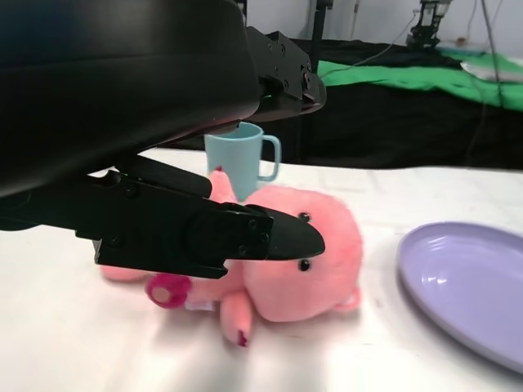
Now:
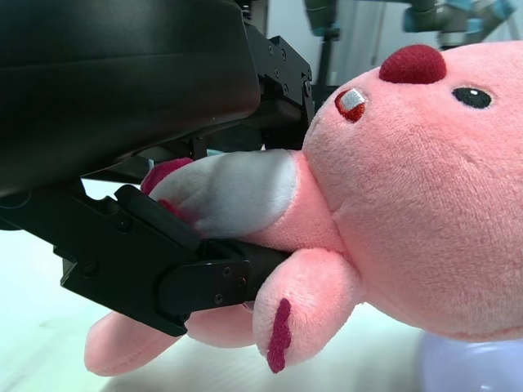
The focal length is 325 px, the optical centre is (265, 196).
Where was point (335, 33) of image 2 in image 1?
[328, 2]
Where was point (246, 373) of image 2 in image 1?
hidden
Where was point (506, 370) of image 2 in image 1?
[450, 260]
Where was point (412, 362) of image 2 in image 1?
[395, 260]
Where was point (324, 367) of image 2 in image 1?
hidden
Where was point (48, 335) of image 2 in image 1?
hidden
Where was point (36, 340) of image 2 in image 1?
hidden
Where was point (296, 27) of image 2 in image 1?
out of view
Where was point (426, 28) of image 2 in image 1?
out of view
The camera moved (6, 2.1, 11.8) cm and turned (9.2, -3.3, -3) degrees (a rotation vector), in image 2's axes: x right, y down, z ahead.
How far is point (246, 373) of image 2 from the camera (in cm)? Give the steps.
In image 1: hidden, so can't triangulate
Estimated depth ≈ 21.7 cm
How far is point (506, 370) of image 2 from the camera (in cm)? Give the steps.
In image 1: (450, 260)
Lens distortion: small
Corrected for the turn = (450, 260) rotated by (-9.2, 3.3, 3) degrees = (480, 331)
Shift in y = 331 - 370 = -39 px
Pixels from centre = 331 - 196 = 135 px
Depth = (focal length × move down - pixels from centre × move ahead) / shift = (325 × 2.1 - 135 × 11.8) / (-39) = (682.5 - 1593) / (-39) = -910.5 / (-39) = 23.3 cm
